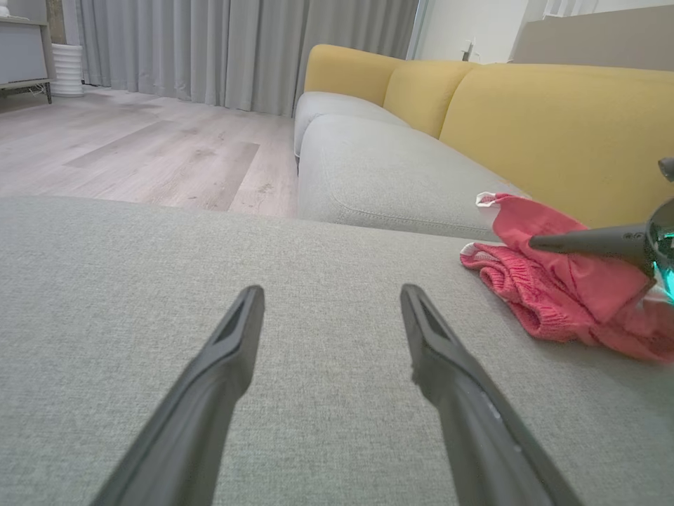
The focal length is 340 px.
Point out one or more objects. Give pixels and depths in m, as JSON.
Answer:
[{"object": "sofa", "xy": [513, 105], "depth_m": 1.103}]

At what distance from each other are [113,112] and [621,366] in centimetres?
297.2

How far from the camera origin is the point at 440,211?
0.637 m

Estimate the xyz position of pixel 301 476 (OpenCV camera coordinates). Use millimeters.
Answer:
(-16, 102, 151)

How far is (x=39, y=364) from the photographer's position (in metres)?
0.174

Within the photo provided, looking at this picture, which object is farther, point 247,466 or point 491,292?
point 491,292

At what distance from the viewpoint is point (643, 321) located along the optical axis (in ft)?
0.806

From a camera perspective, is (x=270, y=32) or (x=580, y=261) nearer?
(x=580, y=261)

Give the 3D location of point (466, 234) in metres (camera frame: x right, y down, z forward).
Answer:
(0.236, -0.034, 0.633)

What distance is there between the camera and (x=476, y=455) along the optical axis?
0.059m

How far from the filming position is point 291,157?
215.3cm

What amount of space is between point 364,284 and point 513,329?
12.4cm

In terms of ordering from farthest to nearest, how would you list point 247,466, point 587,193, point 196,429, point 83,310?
point 587,193, point 83,310, point 247,466, point 196,429

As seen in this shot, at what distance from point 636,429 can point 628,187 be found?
66.3 cm

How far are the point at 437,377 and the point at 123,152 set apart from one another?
1.997 m

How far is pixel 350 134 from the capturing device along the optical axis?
1081 mm

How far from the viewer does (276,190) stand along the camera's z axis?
1.583m

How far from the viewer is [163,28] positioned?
10.053ft
